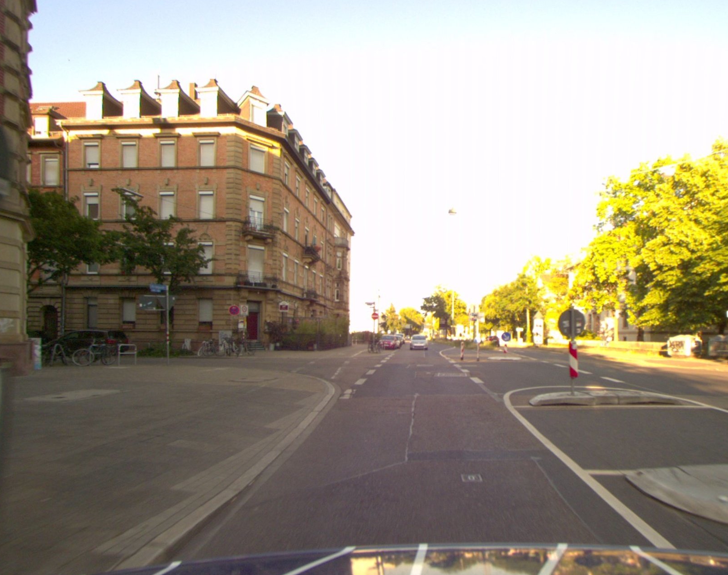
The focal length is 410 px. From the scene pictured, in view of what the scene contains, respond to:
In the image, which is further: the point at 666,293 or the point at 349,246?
the point at 349,246

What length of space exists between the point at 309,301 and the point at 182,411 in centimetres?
2945

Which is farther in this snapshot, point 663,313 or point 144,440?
point 663,313

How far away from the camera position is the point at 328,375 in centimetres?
1556

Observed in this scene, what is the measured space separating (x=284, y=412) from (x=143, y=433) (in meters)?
2.70

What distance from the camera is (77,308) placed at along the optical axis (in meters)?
32.2

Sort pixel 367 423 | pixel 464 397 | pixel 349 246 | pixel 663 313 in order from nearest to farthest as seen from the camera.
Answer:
1. pixel 367 423
2. pixel 464 397
3. pixel 663 313
4. pixel 349 246

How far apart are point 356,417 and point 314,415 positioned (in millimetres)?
852

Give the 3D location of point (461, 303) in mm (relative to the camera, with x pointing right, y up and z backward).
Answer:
(19021, -3120, -77499)

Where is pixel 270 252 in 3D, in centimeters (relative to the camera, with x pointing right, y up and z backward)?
(-646, 240, -3143)

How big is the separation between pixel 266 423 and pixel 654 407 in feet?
24.7

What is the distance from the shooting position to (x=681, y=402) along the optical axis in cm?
800

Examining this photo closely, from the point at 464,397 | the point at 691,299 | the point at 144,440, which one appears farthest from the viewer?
the point at 691,299

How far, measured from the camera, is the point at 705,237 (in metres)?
26.1

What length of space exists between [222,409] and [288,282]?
25.5 meters

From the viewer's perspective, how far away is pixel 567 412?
7411mm

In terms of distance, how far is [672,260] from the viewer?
2733 centimetres

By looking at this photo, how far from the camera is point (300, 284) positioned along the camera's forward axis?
3667 centimetres

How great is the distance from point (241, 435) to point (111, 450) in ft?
5.47

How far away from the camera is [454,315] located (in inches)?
2730

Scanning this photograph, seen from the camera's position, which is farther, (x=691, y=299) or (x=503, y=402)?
(x=691, y=299)

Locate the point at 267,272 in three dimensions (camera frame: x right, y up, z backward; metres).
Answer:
(-6.62, 0.92, -31.25)

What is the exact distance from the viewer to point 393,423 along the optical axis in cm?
748
